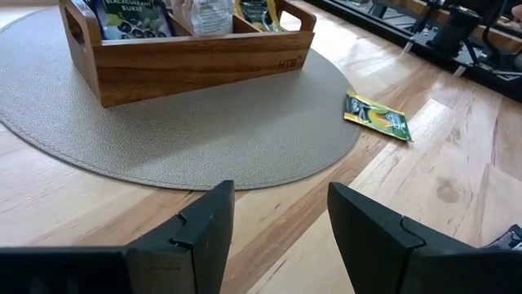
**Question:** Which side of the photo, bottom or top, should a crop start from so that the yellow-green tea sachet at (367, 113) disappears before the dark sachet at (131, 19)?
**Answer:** bottom

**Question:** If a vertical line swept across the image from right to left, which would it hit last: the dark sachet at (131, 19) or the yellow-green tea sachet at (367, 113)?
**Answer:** the dark sachet

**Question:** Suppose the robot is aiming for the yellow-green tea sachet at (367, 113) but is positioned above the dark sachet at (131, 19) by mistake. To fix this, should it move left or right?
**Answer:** right

